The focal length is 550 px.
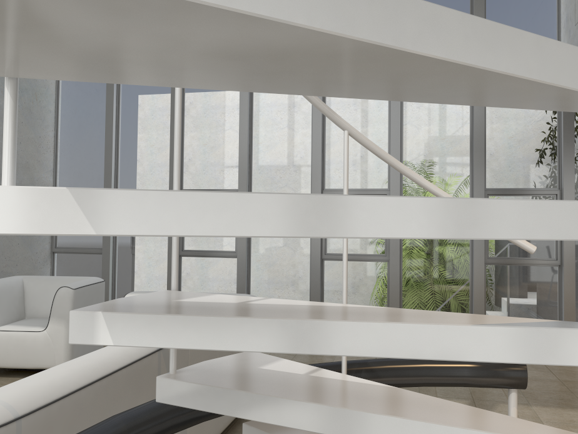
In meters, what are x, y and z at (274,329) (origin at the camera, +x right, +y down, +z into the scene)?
(-0.03, 0.19, 0.95)

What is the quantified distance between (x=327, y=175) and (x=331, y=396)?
5.58m

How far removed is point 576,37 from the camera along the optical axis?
5.54 meters

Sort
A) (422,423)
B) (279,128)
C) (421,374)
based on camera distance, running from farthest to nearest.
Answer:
1. (279,128)
2. (421,374)
3. (422,423)

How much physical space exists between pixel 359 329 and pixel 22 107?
22.9 feet

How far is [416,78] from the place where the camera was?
688 mm

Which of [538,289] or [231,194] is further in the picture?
[538,289]

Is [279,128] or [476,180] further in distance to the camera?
[279,128]

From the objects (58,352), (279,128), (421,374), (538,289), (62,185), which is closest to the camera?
(421,374)

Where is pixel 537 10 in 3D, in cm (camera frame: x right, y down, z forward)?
(277, -230, 621)

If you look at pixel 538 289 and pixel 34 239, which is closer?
pixel 538 289

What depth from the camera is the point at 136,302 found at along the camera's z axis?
3.63ft

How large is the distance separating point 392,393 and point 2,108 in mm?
6577

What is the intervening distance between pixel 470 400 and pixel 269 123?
413 cm

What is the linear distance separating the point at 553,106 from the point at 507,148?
5.81m

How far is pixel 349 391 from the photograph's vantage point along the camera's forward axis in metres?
1.21

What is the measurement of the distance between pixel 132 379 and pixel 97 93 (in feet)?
20.3

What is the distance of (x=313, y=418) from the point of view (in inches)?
44.5

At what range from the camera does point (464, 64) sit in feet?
2.06

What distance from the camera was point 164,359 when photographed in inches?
86.2

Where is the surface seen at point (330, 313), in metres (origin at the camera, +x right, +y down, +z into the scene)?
(0.08, 0.17, 1.01)

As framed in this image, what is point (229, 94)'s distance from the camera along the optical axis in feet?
22.8

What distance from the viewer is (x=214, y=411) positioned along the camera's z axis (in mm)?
1234
